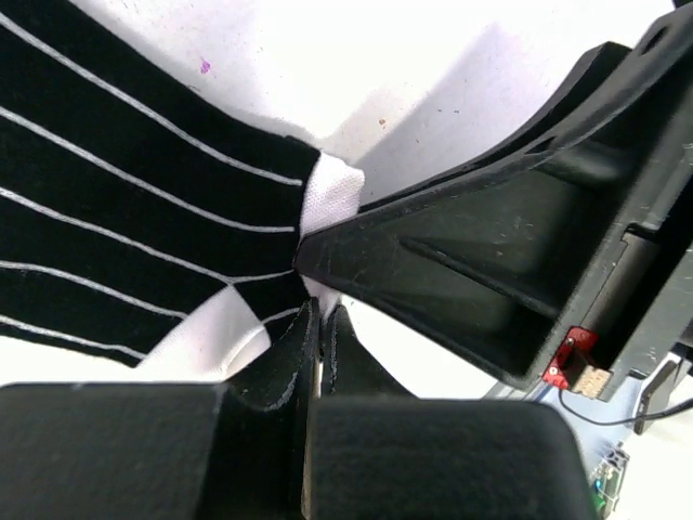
1. how far is it the spot at pixel (120, 29) to the spot at pixel (260, 212)
(Unit: cm)
Approx. 6.1 centimeters.
2. Depth estimate for the spot at pixel (489, 164), please. (Unit: cm)
Approx. 13.0 centimeters.
3. When you look at this picture and think about how far things are from the camera, which would you say is nearer, the spot at pixel (461, 128) or the spot at pixel (260, 212)?
The spot at pixel (260, 212).
4. I want to know how far the spot at pixel (613, 381) is from the camera. (Unit: cm)
Approx. 10.9 centimeters.
5. Tell me if the spot at pixel (271, 505) is nearer to the camera than 5 centimeters. (yes/no)
No.
6. Given the spot at pixel (218, 166) and the spot at pixel (120, 29), return the one farther from the camera.
The spot at pixel (218, 166).
7. what is distance between the spot at pixel (489, 164) and the spot at pixel (218, 166)
(Unit: cm)
Approx. 8.3 centimeters.
